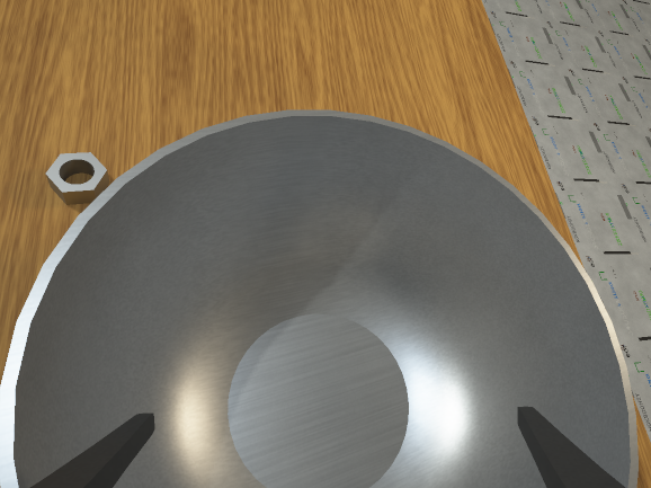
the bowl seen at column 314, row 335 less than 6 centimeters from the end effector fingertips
no
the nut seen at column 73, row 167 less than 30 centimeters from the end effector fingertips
yes
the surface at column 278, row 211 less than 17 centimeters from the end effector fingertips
yes
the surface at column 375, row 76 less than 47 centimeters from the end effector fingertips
yes
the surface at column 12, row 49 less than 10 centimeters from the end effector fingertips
no
